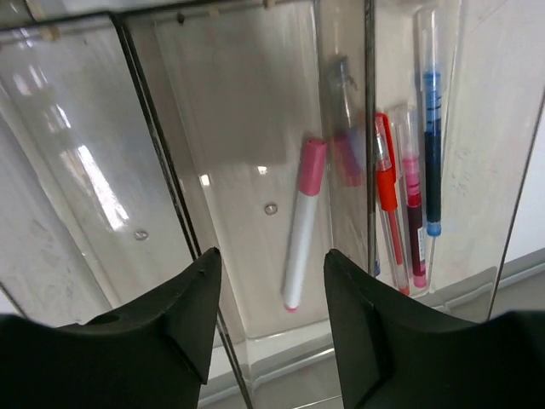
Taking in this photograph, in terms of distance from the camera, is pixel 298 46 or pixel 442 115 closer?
pixel 298 46

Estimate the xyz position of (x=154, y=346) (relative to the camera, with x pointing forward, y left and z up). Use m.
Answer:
(0.066, 0.024, -0.027)

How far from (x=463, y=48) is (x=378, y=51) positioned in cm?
5.1

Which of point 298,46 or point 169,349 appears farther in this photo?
point 298,46

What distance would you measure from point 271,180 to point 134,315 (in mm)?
131

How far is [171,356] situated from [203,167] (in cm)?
12.6

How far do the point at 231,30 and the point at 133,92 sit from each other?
0.06 meters

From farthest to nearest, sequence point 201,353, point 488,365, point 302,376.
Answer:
point 302,376, point 201,353, point 488,365

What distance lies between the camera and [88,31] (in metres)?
0.15

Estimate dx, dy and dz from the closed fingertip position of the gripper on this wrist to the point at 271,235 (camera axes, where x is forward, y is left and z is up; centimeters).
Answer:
(6.8, 0.2, 0.4)

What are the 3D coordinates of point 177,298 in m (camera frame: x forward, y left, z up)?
(0.089, 0.027, -0.024)

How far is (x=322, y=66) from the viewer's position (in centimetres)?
17.3

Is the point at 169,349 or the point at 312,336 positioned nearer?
the point at 169,349

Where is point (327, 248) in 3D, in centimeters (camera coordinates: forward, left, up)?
(23.1, -3.4, -2.7)

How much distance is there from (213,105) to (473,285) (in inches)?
10.27

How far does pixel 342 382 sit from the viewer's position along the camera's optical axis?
110 mm

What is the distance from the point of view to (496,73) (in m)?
0.19

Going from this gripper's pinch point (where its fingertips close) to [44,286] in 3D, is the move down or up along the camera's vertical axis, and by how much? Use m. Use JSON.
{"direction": "down", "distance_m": 0.026}

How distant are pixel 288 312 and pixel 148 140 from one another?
16.0cm

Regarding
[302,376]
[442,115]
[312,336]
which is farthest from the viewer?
[302,376]

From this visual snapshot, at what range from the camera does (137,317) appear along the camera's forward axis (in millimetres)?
76

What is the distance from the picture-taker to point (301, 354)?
28.6 cm

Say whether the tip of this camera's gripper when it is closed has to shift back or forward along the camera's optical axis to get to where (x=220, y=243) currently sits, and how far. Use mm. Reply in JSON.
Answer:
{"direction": "forward", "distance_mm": 64}

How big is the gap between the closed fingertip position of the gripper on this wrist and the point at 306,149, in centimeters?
7.3

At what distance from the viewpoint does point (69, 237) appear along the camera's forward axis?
191mm

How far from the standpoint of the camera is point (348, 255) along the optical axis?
0.23 meters

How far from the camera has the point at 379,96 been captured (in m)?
0.19
